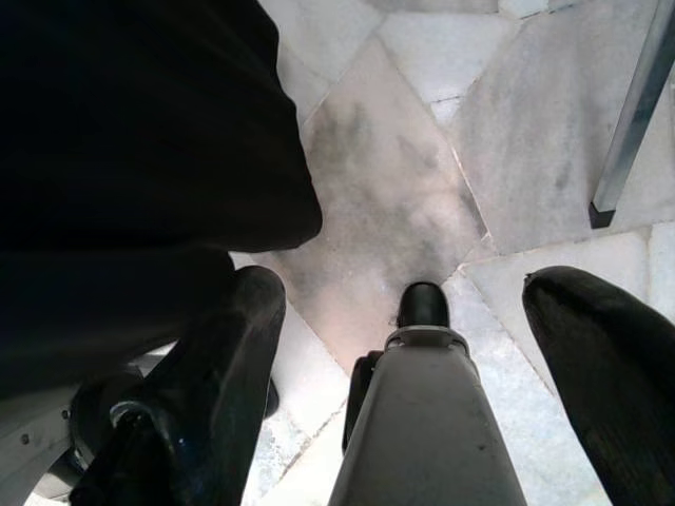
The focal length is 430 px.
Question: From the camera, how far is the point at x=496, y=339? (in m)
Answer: about 0.590 m

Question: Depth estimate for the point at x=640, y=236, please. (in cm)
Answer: about 55.3 cm

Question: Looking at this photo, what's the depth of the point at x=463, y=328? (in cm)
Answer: about 59.9 cm

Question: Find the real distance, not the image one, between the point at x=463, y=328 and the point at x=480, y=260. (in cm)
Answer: about 9.8 cm

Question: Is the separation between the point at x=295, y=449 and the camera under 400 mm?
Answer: no

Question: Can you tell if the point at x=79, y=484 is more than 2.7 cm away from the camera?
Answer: yes

